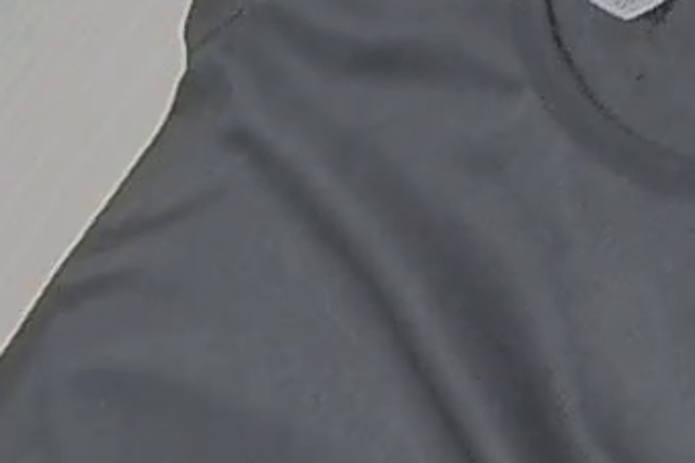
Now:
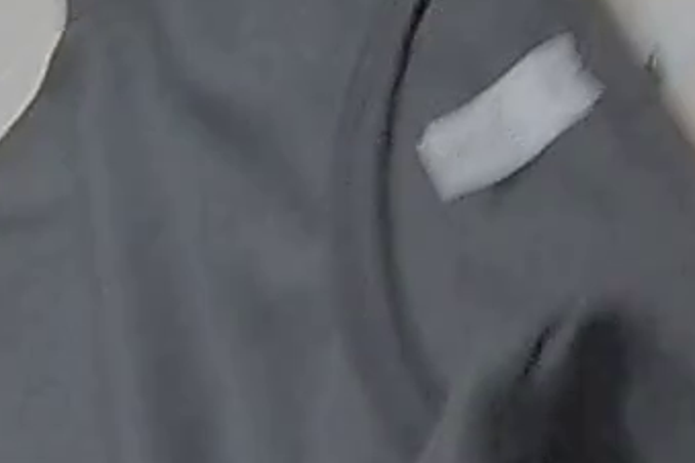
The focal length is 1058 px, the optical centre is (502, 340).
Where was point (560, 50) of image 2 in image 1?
out of view
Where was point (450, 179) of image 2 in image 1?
[623, 15]
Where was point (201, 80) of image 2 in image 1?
[360, 43]
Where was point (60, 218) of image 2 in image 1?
[237, 185]
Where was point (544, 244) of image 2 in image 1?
out of view
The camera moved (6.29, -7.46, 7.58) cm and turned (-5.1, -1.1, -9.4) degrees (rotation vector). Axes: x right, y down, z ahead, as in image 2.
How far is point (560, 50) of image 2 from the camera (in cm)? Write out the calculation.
Same point in image 1: out of view, so can't triangulate
Depth by eye: about 19.4 cm
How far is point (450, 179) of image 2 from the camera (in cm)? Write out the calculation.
Same point in image 1: (623, 15)
Lens distortion: too large to triangulate
Depth by eye: about 19.9 cm
